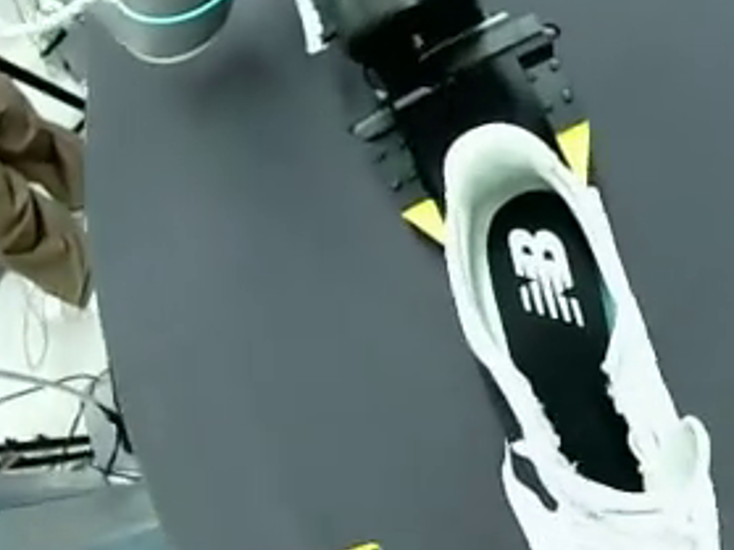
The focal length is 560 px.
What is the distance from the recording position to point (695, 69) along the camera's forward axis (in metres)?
0.304

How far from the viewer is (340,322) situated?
0.373 metres

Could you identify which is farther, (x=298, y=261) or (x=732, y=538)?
(x=298, y=261)

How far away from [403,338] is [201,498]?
0.711ft

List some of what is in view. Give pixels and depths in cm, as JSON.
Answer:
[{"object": "shoe", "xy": [574, 367], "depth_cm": 27.2}, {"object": "insole", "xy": [540, 275], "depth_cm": 28.5}]

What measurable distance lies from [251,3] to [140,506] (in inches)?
26.95

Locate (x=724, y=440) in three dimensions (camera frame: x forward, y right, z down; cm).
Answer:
(25.9, 20.3, 9.5)

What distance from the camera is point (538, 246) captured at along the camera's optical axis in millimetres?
287

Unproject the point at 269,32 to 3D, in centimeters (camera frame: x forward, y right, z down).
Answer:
(45.9, -10.3, -21.0)

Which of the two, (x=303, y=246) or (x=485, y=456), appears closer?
(x=485, y=456)

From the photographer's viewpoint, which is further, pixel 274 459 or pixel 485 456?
pixel 274 459

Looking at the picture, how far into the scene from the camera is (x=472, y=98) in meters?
0.308

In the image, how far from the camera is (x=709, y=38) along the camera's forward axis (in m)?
0.304

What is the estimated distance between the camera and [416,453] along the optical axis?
1.105 feet

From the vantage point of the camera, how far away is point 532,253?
0.946 feet

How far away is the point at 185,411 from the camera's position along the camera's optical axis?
42.3cm

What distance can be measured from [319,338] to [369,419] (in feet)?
0.214

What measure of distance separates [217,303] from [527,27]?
290 mm
